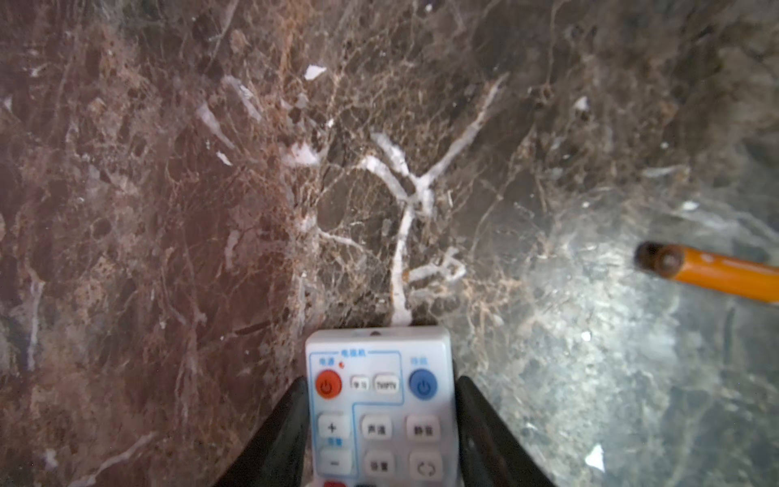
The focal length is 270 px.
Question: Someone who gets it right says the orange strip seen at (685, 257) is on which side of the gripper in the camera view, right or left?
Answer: right

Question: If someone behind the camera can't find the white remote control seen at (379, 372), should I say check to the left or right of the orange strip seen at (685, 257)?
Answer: left

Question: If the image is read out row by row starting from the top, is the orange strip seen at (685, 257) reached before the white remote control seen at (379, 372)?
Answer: yes

